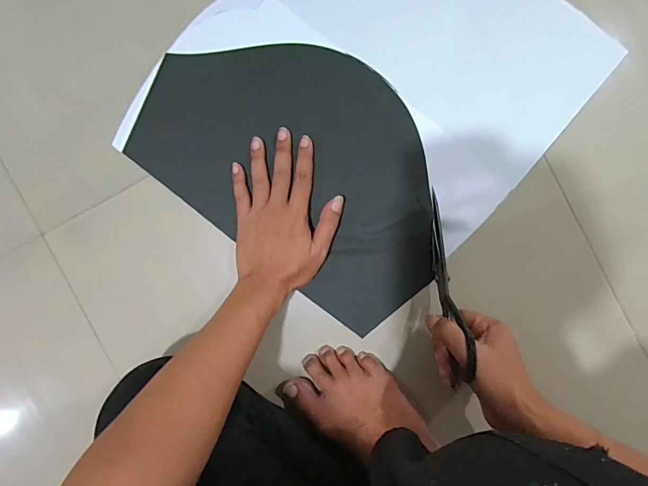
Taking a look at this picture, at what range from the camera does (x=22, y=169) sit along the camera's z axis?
1.619ft

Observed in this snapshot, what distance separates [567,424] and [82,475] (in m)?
0.389

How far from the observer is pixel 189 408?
0.301 meters

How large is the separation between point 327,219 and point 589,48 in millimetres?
356

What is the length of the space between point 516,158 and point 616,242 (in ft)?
0.526

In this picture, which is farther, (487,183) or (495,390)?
(487,183)

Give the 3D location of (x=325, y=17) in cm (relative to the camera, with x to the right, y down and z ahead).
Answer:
(0.2, -26.7, 45.9)

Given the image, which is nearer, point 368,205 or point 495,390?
point 495,390

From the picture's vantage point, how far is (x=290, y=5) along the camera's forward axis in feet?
1.505

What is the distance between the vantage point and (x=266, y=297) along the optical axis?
1.365 ft

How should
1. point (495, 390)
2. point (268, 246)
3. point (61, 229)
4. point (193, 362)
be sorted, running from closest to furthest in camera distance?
1. point (193, 362)
2. point (495, 390)
3. point (268, 246)
4. point (61, 229)

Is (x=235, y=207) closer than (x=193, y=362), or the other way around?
(x=193, y=362)

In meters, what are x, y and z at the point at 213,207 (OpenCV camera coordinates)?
(-0.137, -0.044, 0.479)

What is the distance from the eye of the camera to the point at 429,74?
460mm

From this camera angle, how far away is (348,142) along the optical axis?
474 millimetres

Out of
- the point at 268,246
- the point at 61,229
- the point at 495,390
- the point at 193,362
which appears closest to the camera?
the point at 193,362

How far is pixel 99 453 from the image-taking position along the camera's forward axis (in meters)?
0.263

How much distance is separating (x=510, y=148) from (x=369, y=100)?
0.575 feet

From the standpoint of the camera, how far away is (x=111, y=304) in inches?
19.41

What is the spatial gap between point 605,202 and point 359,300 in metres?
0.320

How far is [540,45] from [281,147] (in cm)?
32.2

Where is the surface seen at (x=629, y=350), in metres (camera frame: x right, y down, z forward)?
(0.371, 0.131, 0.471)

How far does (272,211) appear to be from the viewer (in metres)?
0.455
